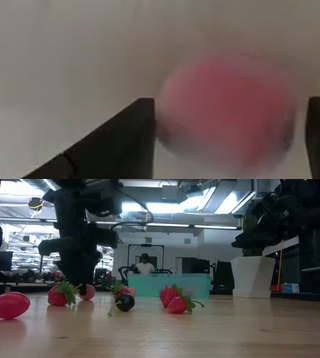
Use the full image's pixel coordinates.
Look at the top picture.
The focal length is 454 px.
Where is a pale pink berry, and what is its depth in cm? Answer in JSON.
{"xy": [227, 110], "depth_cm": 10.8}
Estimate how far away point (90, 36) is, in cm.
12.0
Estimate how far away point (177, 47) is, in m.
0.118
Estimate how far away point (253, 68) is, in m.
0.114
